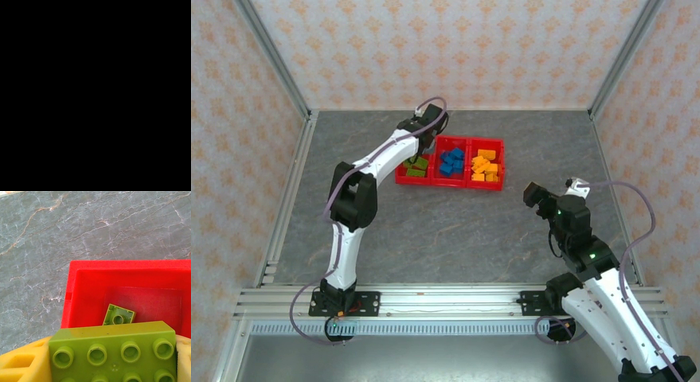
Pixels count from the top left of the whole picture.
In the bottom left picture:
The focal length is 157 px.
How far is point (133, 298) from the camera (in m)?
0.204
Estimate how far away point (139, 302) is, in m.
0.201
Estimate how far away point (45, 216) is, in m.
0.280
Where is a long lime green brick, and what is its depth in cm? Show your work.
Location: (113, 350)
Edges: (50, 353), (175, 351)
Size in the image = sqrt((175 - 50)**2 + (353 - 351)**2) = 125 px
Actual size ~ 6.2 cm
Depth = focal length * actual size / size in the image = 157 * 6.2 / 125 = 7.8 cm
